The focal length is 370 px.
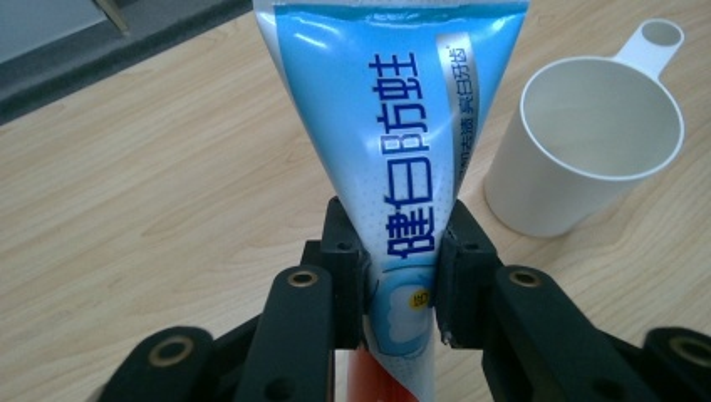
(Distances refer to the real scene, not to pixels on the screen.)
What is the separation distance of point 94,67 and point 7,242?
123.9 centimetres

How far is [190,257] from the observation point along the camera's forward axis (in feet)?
0.885

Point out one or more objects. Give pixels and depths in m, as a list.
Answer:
- cup [586, 143]: 0.236 m
- toothpaste tube [394, 126]: 0.080 m

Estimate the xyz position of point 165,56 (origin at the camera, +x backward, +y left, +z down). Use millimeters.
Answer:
(-361, 190, -145)

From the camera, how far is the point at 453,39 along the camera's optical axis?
81mm

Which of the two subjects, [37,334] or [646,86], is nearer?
[646,86]

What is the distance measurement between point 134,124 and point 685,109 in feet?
1.520

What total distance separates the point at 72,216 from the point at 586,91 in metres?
0.381

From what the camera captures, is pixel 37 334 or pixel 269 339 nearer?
pixel 269 339

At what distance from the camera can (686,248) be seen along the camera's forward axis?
24.4 cm

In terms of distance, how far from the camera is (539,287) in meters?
0.069

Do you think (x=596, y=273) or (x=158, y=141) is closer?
(x=596, y=273)

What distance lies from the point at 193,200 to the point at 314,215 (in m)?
0.100

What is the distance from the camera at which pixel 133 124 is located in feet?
1.076

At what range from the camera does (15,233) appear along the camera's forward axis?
291mm

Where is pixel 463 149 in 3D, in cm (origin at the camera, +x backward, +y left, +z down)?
(-8.4, -2.5, -1.2)

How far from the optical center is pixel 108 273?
27.0 centimetres

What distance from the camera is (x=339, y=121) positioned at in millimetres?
81
